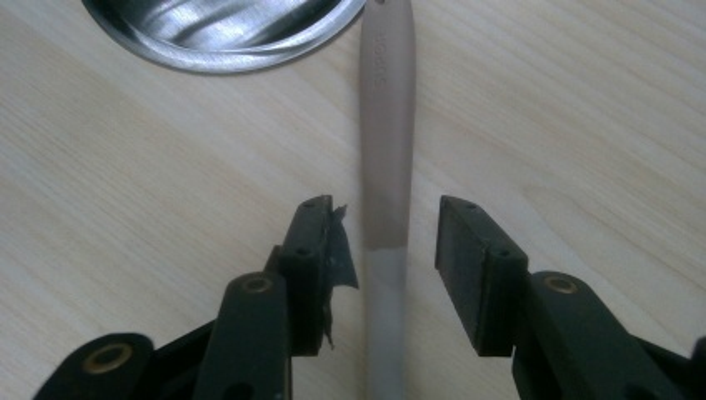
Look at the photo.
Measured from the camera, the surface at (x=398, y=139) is 15.2 cm away.
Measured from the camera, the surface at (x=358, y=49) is 16.2 cm away.
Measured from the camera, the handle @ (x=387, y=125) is 15.3 cm away.
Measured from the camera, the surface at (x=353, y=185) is 15.0 cm away.
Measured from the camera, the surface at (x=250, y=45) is 15.8 cm away.
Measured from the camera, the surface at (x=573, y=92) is 16.1 cm away.
